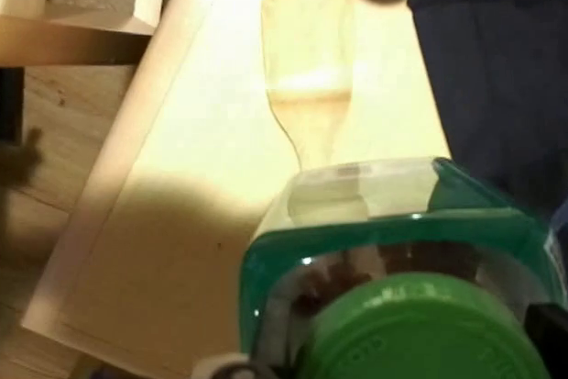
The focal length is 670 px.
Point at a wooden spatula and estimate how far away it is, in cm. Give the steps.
Pixel: (305, 13)
Opposite edges: (267, 81), (352, 76)
Apparent size = sqrt((352 - 267)^2 + (81 - 76)^2) = 85 px
Real size: about 5.9 cm
Depth = focal length * real size / apparent size = 670 * 5.9 / 85 = 46.5 cm
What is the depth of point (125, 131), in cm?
47.7
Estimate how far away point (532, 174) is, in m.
0.401
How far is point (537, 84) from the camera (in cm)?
35.4
